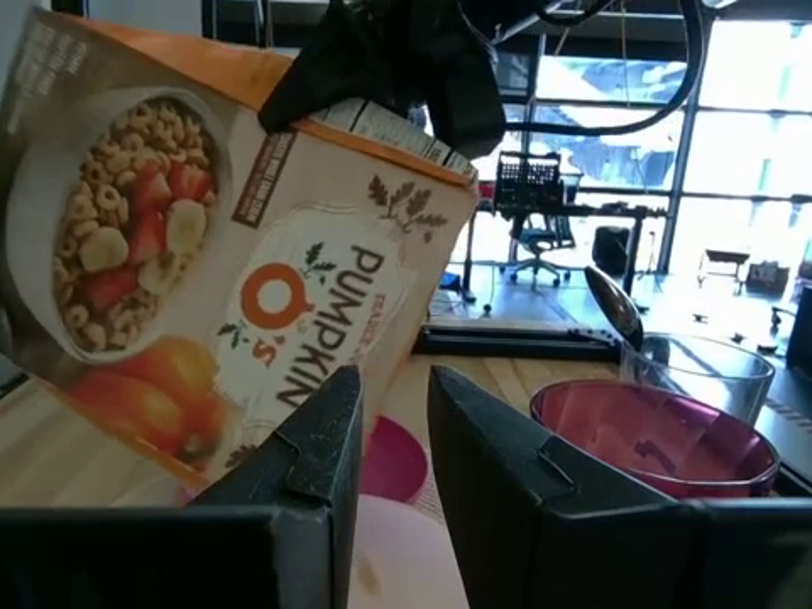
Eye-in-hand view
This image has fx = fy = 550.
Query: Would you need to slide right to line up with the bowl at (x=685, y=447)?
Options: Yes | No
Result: Yes
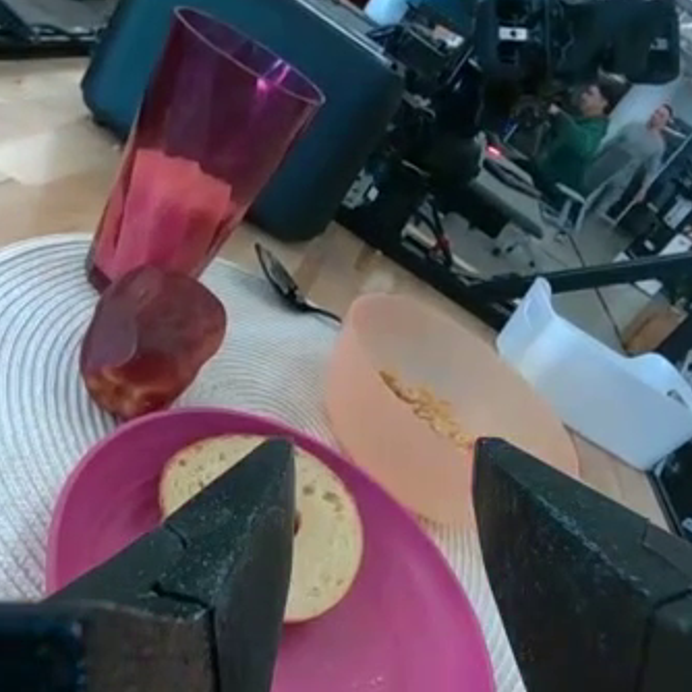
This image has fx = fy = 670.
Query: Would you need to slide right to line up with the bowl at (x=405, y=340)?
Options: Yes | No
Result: Yes
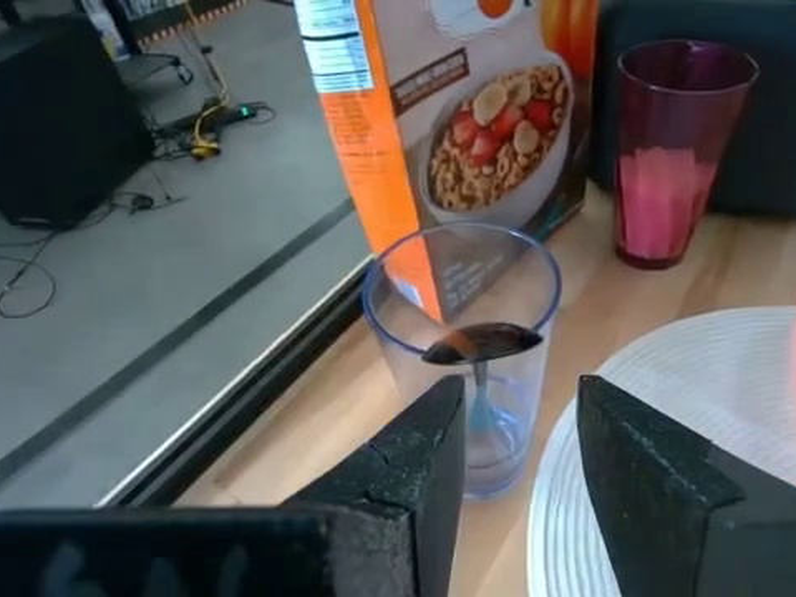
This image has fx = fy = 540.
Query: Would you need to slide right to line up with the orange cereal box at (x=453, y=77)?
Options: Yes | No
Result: No
